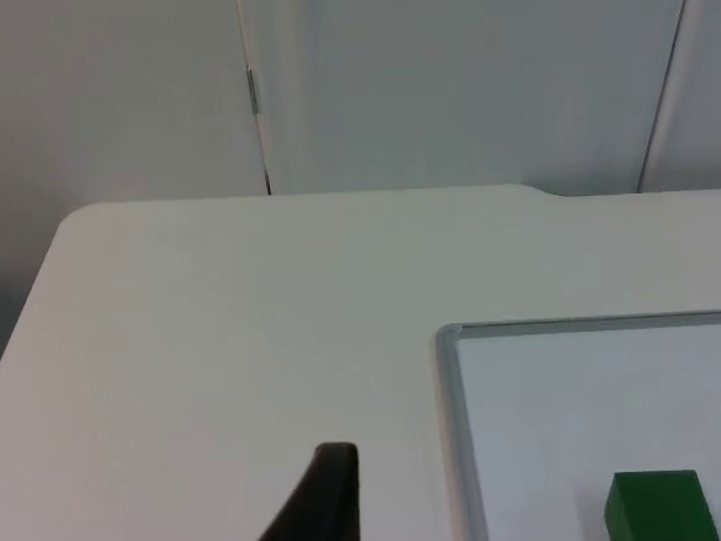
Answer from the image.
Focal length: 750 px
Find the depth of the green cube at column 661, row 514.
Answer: 17.0 inches
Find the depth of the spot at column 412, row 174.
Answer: 30.9 inches
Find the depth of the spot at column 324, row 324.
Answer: 25.3 inches
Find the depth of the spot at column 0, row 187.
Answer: 30.7 inches
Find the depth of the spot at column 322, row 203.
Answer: 30.7 inches
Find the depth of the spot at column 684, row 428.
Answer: 21.4 inches
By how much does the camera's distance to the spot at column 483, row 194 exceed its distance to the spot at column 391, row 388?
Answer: 7.7 inches
